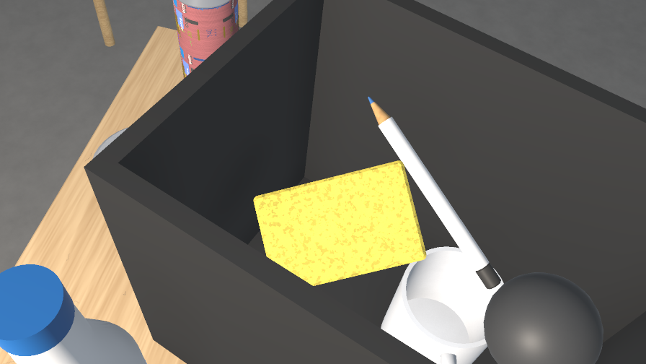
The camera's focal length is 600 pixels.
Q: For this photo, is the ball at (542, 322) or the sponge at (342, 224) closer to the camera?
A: The ball
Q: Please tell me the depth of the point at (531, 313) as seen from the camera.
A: 33.2 cm
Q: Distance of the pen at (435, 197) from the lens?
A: 38.1 cm
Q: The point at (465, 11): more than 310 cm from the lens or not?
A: No
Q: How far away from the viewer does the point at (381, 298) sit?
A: 48.3 cm
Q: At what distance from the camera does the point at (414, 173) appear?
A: 38.3 cm
